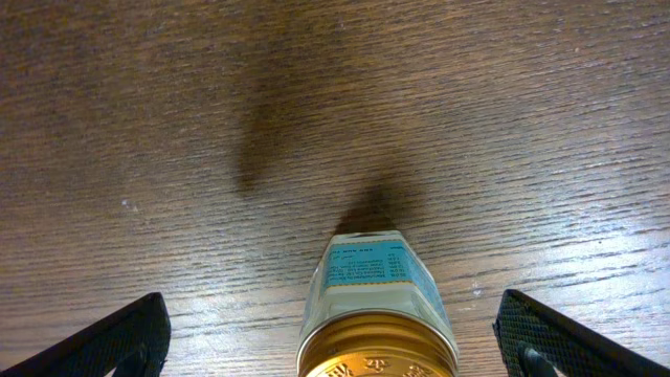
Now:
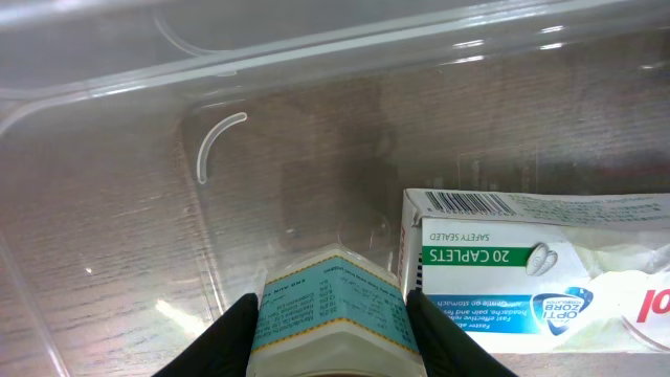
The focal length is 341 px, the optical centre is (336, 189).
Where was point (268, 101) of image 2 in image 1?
out of view
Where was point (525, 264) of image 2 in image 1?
out of view
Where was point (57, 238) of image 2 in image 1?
[627, 167]
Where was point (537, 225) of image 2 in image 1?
out of view
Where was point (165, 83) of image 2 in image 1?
out of view
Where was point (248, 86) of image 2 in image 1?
out of view
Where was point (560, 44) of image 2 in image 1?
out of view
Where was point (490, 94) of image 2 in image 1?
out of view
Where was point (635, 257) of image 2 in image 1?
out of view
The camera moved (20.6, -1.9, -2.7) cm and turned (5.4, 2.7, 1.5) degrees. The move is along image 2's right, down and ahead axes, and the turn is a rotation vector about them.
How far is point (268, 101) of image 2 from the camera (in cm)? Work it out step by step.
In image 1: out of view, so can't triangulate
Depth by eye ≈ 12.3 cm
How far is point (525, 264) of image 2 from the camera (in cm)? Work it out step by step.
In image 1: out of view, so can't triangulate
Depth by eye ≈ 9.7 cm
